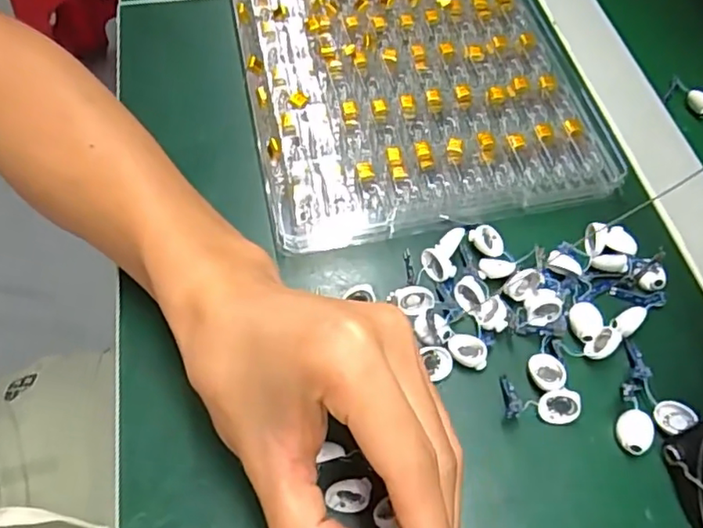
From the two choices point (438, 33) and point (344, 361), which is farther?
point (438, 33)

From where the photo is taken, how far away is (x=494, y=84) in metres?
0.369

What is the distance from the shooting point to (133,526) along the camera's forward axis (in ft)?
0.835

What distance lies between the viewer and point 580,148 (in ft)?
1.123

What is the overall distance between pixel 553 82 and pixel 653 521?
24.5cm

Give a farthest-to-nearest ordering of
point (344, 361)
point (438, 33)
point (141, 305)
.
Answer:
point (438, 33) → point (141, 305) → point (344, 361)

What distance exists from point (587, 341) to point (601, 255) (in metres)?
0.051

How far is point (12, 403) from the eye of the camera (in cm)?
50.8

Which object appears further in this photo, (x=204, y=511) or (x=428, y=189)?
(x=428, y=189)

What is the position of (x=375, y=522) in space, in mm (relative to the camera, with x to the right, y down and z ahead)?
(10, 104, 250)

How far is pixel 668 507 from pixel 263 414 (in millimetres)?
181

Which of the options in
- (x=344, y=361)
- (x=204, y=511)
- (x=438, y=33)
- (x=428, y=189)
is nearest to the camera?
(x=344, y=361)

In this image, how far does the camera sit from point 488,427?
277mm

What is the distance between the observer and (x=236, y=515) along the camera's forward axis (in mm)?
255

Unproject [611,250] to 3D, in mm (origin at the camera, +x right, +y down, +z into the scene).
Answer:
(136, -8, 313)

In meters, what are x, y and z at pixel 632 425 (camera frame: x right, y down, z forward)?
(0.126, 0.072, 0.269)

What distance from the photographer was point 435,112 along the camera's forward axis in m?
0.354

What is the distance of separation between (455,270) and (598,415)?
0.095 meters

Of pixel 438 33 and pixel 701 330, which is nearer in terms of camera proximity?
pixel 701 330

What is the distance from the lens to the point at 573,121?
1.138 feet

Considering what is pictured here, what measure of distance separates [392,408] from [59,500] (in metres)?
0.379

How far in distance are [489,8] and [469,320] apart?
0.734 ft

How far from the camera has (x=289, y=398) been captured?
0.201 metres
